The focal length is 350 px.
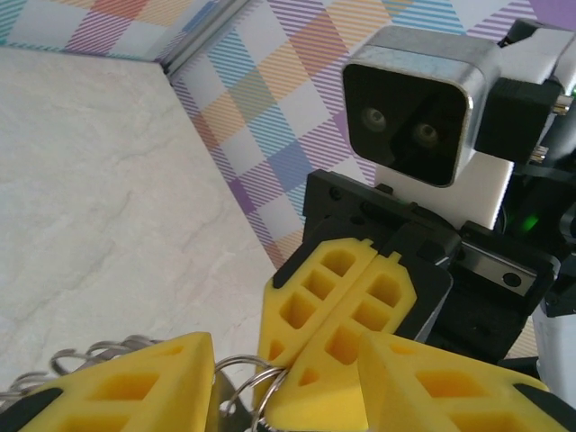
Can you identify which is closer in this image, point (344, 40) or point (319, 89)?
point (344, 40)

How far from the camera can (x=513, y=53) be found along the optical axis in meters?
0.10

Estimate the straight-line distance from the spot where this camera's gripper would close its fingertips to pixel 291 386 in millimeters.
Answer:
17

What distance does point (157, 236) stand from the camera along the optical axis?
561 mm

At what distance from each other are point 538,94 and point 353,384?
0.309 feet

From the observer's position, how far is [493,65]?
95mm

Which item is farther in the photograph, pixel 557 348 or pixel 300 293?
pixel 557 348

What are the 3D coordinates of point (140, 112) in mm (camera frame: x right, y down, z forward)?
(-260, -193, 644)

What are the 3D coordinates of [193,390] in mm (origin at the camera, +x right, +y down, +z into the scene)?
(-19, 37, 76)

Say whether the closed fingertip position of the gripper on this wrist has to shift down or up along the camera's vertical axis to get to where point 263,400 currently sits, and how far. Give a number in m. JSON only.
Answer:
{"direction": "down", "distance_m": 0.017}

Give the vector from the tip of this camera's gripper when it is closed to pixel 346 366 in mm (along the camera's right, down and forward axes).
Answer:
(18, 9, 11)

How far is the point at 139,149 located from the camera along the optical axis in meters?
0.60

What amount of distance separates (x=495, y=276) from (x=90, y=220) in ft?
1.61

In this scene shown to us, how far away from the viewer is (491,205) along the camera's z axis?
0.441 ft

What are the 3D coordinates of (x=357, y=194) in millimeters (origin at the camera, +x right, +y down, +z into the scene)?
(32, -9, 149)

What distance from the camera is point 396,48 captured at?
0.10 metres

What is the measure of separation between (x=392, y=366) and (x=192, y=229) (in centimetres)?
58.6

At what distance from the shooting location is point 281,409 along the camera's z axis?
100mm

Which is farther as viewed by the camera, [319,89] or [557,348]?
[319,89]

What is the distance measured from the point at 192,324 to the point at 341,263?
0.47m

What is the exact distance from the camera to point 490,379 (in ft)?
0.21

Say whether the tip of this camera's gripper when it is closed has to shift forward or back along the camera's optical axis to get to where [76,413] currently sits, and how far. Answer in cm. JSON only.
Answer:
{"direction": "back", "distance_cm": 3.5}

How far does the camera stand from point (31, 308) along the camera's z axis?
38.4cm

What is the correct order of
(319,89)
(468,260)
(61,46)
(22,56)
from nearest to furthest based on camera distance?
(468,260)
(22,56)
(61,46)
(319,89)

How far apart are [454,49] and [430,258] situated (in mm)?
66

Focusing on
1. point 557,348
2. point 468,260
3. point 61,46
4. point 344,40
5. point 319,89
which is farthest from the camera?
point 319,89

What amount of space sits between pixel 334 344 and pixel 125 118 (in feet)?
2.02
